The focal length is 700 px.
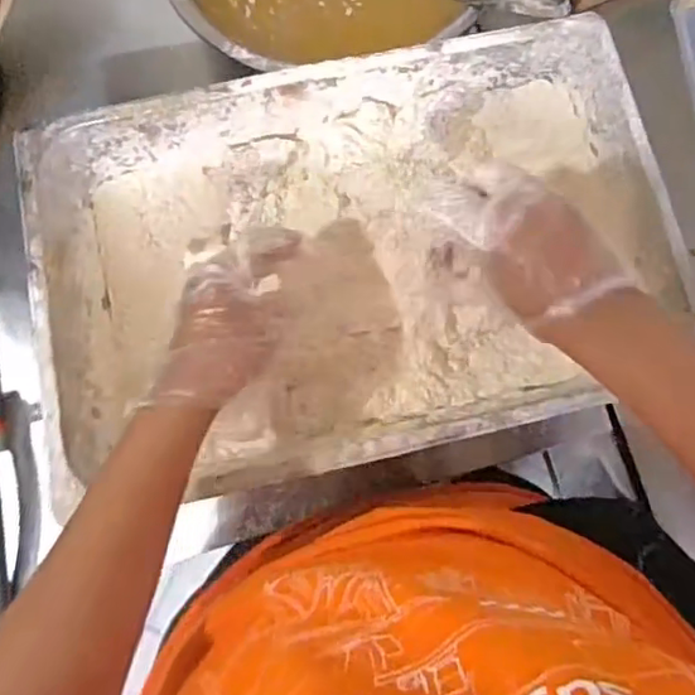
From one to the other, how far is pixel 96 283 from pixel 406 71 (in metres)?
0.35

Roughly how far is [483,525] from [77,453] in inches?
12.22

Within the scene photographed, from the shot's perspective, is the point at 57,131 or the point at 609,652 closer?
the point at 609,652

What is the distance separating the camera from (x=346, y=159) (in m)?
0.62

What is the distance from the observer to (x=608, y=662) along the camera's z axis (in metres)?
0.31

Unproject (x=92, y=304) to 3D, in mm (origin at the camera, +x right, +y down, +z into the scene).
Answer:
(-227, -46, 644)

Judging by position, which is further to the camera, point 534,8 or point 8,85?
point 8,85

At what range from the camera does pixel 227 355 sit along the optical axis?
48.6 centimetres

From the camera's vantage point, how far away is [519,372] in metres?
0.64

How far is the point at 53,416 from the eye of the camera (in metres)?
0.56

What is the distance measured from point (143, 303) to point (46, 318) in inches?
5.68

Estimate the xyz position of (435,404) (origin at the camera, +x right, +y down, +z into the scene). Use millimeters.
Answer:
(77, 41, 617)

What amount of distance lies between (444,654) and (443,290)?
344mm

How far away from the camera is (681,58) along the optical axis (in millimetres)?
730

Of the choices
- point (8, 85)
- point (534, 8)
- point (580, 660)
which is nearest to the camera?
point (580, 660)

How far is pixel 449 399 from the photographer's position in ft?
2.03

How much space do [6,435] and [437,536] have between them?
0.46 m

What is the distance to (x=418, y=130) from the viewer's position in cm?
60.7

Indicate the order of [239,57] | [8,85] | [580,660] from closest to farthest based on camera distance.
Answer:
[580,660] < [239,57] < [8,85]

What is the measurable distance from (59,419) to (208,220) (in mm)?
238

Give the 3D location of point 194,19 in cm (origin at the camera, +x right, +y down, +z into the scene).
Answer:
(-13.8, -30.0, 59.8)

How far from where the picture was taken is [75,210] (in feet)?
2.06

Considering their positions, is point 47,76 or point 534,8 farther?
point 47,76
